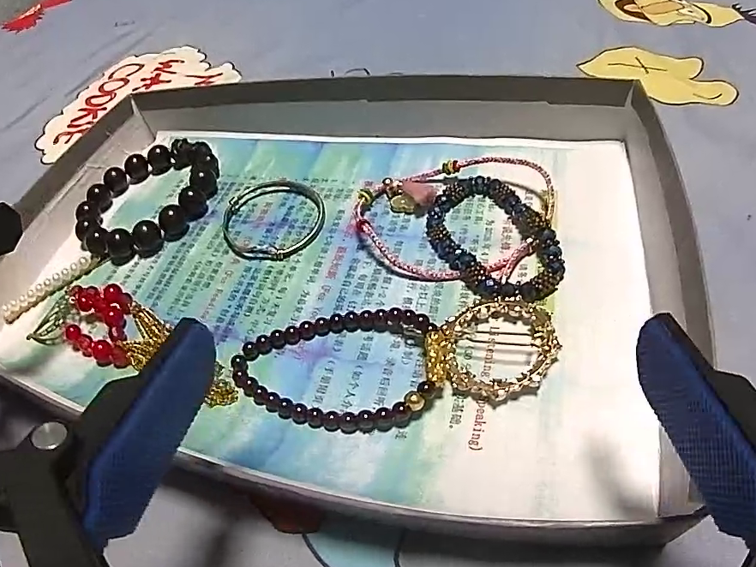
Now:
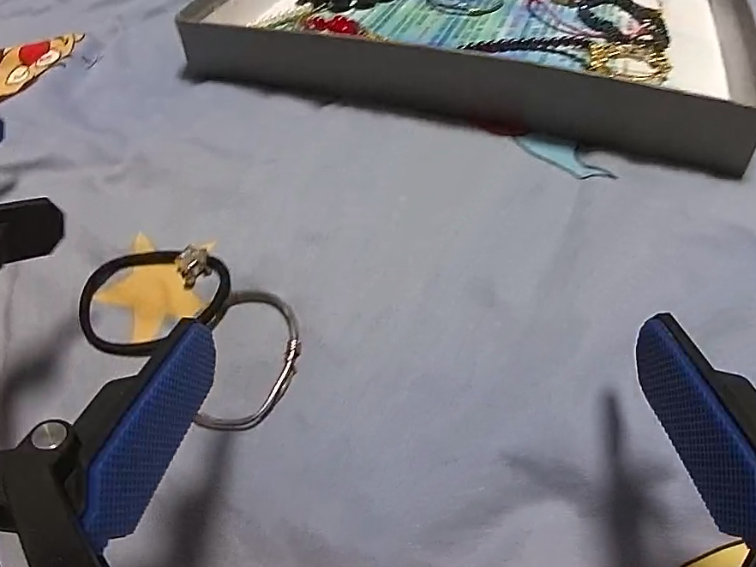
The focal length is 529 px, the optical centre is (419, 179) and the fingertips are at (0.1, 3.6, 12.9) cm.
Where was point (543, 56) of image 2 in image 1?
[363, 348]
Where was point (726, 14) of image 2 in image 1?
[650, 184]
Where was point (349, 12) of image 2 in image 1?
[130, 266]
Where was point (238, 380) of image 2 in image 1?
out of view
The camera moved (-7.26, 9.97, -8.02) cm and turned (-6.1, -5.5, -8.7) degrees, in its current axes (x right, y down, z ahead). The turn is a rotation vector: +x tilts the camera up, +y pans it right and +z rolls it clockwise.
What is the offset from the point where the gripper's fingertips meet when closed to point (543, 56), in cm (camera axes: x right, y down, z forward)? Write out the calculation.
Same point in image 1: (363, 348)
Lens distortion: small
With the camera's turn undone = (363, 348) rotated by (6.1, 5.5, 8.7) degrees = (395, 281)
Parallax in y = 281 − 56 = 225 px
Pixels from centre = 281 − 179 = 102 px
Depth = (focal length × move down − pixels from centre × move ahead) / parallax = (529 × 9.97 − 102 × (-8.02)) / 225 = (5274.13 − (-818.04)) / 225 = 6092.17 / 225 = 27.1 cm
Right of the camera ≈ 6.6 cm
Down from the camera ≈ -6.5 cm
From the fingertips = (right, down, depth) − fingertips = (6.6, -6.5, 27.1) − (0.1, 3.6, 12.9) = (6.5, -10.1, 14.2) cm
If I closed now, would that point be between the fingertips? no
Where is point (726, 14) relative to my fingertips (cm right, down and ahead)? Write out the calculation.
Same point in image 1: (650, 184)
Lens distortion: too large to triangulate
Depth by eye ≈ 26.8 cm
Right of the camera ≈ 18.5 cm
Down from the camera ≈ -9.9 cm
From the fingertips = (right, down, depth) − fingertips = (18.5, -9.9, 26.8) − (0.1, 3.6, 12.9) = (18.4, -13.5, 13.9) cm
If I closed now, would that point be between the fingertips? no
